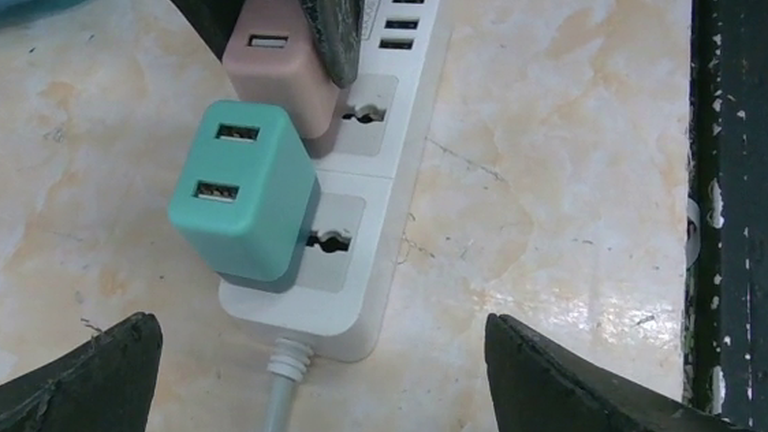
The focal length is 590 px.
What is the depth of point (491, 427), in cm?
18.8
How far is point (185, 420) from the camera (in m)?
0.21
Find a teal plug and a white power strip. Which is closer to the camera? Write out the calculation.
Teal plug: at (243, 200), depth ≈ 15.2 cm
White power strip: at (324, 315), depth ≈ 18.2 cm
Compare the depths: 15.2 < 18.2
Closer: teal plug
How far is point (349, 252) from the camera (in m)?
0.19
